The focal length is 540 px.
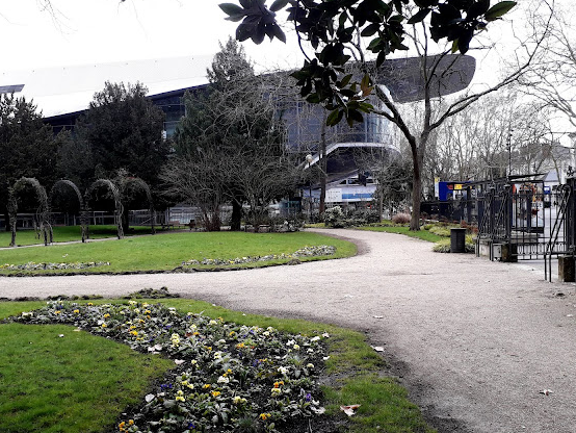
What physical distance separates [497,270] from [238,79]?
50.9 feet

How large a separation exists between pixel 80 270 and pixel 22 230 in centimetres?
2906

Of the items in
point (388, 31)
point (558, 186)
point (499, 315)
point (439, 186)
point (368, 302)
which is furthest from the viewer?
point (439, 186)

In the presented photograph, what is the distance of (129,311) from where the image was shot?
323 inches

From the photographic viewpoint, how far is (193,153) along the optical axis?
33.9 meters

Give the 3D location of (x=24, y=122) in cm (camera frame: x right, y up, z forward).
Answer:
(-2008, 716, 4174)

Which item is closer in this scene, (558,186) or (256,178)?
(558,186)

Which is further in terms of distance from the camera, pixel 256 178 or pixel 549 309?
pixel 256 178

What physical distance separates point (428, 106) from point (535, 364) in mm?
23985

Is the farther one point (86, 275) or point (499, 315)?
point (86, 275)

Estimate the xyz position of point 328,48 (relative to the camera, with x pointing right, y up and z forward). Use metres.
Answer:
(0.27, 1.13, 3.67)

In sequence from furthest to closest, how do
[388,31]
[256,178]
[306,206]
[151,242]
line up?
[306,206] → [256,178] → [151,242] → [388,31]

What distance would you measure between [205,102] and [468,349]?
30729 mm

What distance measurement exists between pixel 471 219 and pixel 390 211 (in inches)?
863

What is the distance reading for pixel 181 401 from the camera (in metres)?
4.48

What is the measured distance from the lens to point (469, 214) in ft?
84.0

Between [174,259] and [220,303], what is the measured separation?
797cm

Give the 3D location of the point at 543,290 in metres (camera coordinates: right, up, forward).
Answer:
(4.82, -1.40, 10.18)

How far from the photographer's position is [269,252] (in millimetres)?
19349

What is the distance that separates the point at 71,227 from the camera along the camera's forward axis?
4639 cm

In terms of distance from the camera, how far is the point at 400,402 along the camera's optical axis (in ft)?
14.8

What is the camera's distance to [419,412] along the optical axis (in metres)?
4.31

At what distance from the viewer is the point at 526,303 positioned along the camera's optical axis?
9048mm
